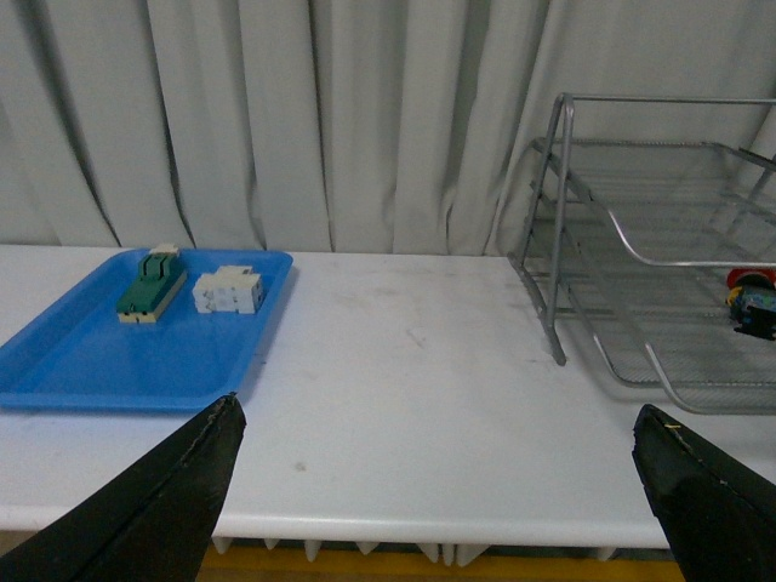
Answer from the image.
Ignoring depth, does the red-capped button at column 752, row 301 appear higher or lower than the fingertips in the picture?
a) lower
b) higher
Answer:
b
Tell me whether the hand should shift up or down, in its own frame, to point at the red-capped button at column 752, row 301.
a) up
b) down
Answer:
b
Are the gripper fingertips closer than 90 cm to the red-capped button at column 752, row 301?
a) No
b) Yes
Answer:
b
